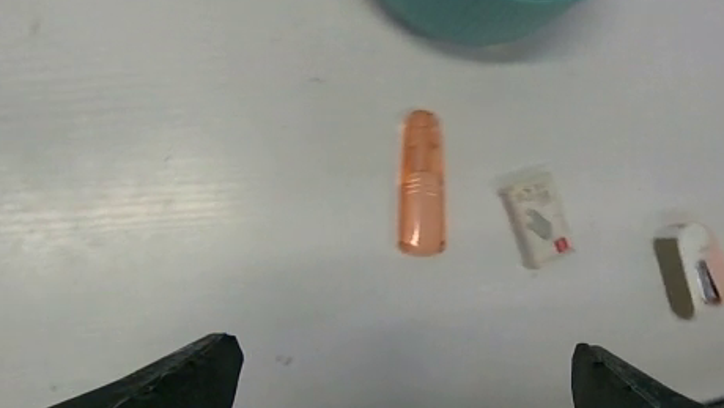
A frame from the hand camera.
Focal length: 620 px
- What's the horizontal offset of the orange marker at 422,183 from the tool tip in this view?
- Right by 2 millimeters
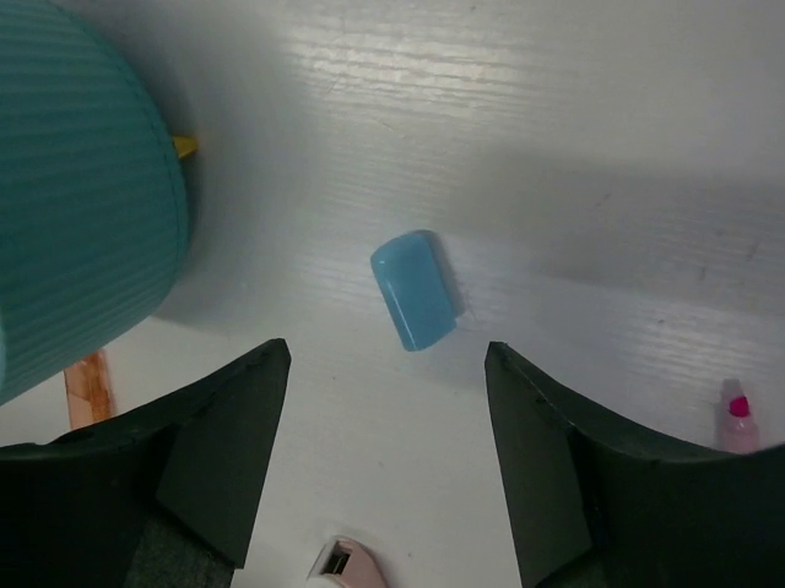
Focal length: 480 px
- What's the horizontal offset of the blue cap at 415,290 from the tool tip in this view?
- Right by 10 millimeters
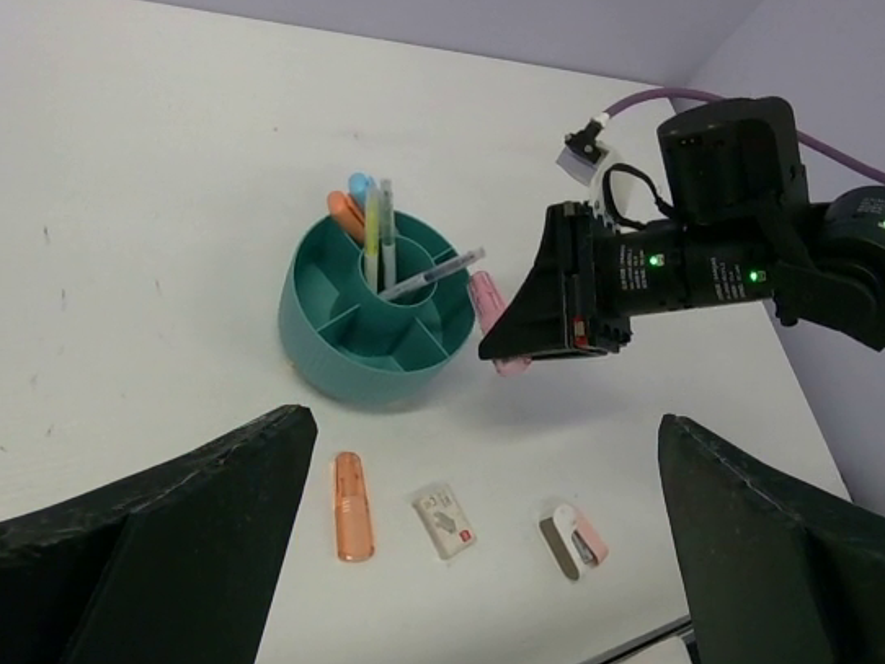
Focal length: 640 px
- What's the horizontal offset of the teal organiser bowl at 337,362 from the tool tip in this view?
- Left by 120 millimeters
